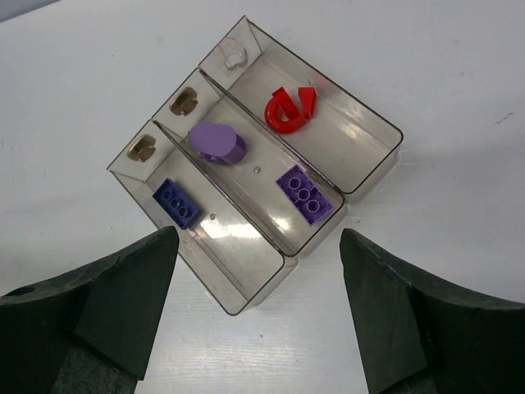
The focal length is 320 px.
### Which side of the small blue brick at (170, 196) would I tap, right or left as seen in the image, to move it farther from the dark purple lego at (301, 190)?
right

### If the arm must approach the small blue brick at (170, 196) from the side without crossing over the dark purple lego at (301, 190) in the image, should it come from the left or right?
left

